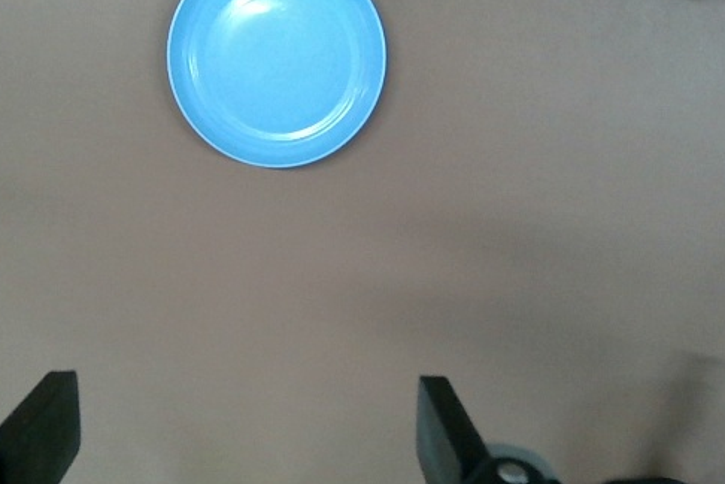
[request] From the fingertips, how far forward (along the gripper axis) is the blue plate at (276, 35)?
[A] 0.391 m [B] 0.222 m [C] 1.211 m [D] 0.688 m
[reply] [A]
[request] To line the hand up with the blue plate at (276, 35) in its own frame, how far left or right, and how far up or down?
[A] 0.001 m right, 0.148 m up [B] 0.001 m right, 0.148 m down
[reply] [A]
